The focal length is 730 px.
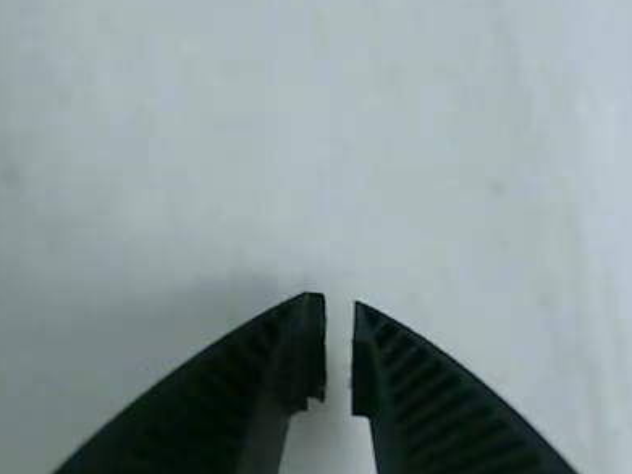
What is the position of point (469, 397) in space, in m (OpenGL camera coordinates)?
(0.022, -0.023, -0.103)

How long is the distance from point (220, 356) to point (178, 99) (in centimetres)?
5.2

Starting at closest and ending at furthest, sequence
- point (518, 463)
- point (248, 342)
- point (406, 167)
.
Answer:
1. point (518, 463)
2. point (248, 342)
3. point (406, 167)

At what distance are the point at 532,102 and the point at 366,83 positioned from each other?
32 millimetres

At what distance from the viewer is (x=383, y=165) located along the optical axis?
13.6cm

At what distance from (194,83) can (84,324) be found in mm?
49

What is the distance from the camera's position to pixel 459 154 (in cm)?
13.6

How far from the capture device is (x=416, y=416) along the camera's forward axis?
0.10 metres

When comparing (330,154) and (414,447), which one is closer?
(414,447)

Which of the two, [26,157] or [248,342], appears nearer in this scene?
[248,342]

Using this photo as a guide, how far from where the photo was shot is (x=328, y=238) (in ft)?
0.45

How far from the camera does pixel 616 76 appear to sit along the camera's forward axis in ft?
0.45

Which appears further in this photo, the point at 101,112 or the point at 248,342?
the point at 101,112

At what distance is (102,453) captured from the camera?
0.309 feet

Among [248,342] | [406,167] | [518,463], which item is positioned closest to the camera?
[518,463]

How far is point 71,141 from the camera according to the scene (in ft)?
0.46

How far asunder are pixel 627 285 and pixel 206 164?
82 millimetres

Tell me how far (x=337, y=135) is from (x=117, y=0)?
49 mm

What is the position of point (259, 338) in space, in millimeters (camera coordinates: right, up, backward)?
(-9, -16, -117)

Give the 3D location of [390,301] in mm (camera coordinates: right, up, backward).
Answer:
(14, -12, -135)

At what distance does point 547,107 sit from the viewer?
0.447ft

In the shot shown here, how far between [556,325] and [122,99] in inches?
3.61

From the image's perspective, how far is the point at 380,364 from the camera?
11.2 cm
